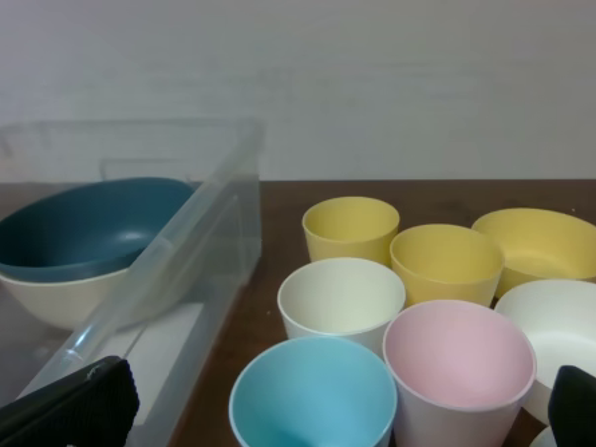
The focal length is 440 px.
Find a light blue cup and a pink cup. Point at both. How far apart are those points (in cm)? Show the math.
Light blue cup: at (315, 388), depth ~ 24.4 cm
Pink cup: at (461, 362), depth ~ 26.1 cm
Gap across the image ~ 8.7 cm
Depth gap = 26.1 - 24.4 = 1.7 cm
Total distance = sqrt(gap across the image**2 + depth gap**2) = sqrt(8.7**2 + 1.7**2) = 8.9 cm
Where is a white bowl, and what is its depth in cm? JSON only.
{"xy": [595, 329], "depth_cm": 32.2}
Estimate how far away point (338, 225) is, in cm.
37.4
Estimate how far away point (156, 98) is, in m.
0.58
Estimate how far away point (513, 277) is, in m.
0.34
